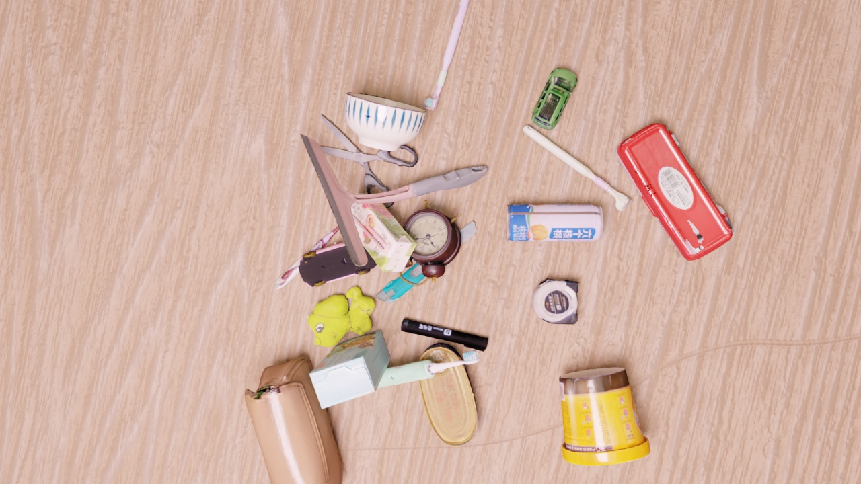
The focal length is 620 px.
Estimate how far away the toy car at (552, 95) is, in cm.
89.5
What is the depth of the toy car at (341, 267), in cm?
92.5
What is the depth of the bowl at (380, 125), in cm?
88.1
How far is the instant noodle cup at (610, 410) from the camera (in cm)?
86.2
